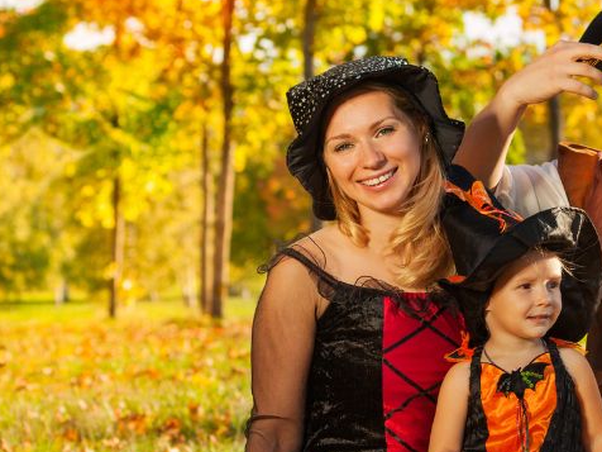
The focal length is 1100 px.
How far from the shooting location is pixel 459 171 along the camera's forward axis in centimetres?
341

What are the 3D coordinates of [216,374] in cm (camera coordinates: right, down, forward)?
(-69, 123, 918)

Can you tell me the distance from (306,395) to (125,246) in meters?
32.4

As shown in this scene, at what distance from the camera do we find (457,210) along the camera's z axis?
3252mm

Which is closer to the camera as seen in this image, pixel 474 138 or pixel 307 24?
pixel 474 138

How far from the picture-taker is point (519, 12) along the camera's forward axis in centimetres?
1185

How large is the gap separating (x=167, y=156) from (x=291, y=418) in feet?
46.4

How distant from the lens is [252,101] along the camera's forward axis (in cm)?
1664

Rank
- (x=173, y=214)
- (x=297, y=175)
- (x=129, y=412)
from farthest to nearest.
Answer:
(x=173, y=214) > (x=129, y=412) > (x=297, y=175)

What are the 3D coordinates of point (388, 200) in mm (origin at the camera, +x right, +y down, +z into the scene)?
(262, -75, 3252)

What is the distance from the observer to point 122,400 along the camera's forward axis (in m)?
7.99

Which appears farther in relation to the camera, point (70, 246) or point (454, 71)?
point (70, 246)

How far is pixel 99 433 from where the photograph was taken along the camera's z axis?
22.6 ft

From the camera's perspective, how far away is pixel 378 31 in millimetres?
14438

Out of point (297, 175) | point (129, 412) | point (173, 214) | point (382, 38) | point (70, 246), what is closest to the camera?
point (297, 175)

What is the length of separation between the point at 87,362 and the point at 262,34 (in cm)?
598

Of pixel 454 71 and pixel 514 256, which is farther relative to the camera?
pixel 454 71

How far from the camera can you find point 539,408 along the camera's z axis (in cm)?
302

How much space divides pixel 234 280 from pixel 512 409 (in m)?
40.3

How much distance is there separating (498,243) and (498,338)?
31 centimetres

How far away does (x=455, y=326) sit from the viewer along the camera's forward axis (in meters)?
3.34

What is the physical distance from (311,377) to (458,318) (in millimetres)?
501

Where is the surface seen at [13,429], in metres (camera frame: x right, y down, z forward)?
(-1.82, 1.29, 7.15)
